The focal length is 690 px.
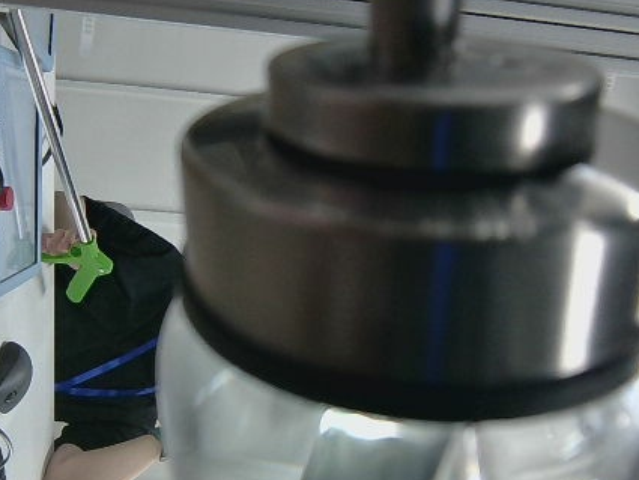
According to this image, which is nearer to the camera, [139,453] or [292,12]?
[292,12]

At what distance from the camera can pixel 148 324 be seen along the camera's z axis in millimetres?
1429

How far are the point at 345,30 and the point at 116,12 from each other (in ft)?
0.538

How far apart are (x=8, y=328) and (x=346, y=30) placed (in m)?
0.708

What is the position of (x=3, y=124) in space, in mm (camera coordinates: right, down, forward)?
(-375, -137, 825)

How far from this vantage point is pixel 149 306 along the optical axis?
4.685 feet

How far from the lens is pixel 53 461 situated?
4.148 ft

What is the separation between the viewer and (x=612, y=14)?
549 millimetres

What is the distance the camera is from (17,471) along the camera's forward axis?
1.063m

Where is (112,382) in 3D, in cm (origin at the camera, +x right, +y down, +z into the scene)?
(-42.4, 29.2, 140.2)

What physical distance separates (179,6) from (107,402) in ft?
3.553

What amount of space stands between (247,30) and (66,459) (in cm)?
102.9

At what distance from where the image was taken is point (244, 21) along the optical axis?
0.508 metres

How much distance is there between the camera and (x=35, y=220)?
0.986m

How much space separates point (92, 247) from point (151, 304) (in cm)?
35.7

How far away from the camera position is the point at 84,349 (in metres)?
1.365

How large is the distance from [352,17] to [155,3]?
142 millimetres

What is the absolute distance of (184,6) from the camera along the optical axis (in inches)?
19.66

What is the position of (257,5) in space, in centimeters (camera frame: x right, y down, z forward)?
(-4.4, -16.8, 50.6)
